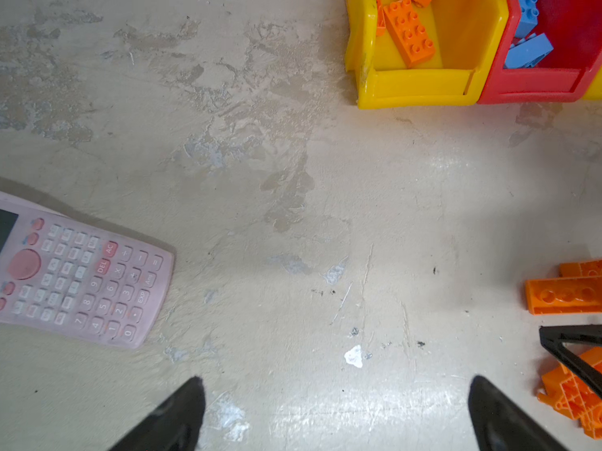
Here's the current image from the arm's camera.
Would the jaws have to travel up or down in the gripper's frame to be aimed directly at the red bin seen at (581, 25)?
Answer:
For pointing at the red bin seen at (581, 25), the required vertical shift in the gripper frame is up.
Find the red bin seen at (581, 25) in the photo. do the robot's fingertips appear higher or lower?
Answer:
In the photo, the robot's fingertips appear lower than the red bin seen at (581, 25).
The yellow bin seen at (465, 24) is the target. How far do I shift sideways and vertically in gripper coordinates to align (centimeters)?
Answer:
The alignment correction needed for the yellow bin seen at (465, 24) in the tool frame is 12.6 centimeters to the right and 13.7 centimeters up.
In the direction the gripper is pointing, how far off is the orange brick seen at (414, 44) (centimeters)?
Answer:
The approach depth from the fingertips to the orange brick seen at (414, 44) is about 26.6 centimeters.
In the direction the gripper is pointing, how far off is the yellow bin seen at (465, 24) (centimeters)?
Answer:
The approach depth from the fingertips to the yellow bin seen at (465, 24) is about 24.7 centimeters.
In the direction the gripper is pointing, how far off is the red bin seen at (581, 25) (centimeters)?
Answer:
The approach depth from the fingertips to the red bin seen at (581, 25) is about 26.0 centimeters.
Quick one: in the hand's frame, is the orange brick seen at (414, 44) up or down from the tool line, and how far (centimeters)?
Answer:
The gripper's vertical error to the orange brick seen at (414, 44), expressed in its own frame, is 12.4 centimeters up.
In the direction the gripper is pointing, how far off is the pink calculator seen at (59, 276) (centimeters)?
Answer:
The approach depth from the fingertips to the pink calculator seen at (59, 276) is about 10.7 centimeters.
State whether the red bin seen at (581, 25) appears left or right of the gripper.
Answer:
For alignment with the red bin seen at (581, 25), the direction of travel is right.
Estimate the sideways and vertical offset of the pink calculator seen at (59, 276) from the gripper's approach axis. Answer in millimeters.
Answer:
In the gripper's own frame, pointing the fingers straight at the pink calculator seen at (59, 276) calls for a shift of 203 millimeters to the left and 30 millimeters down.
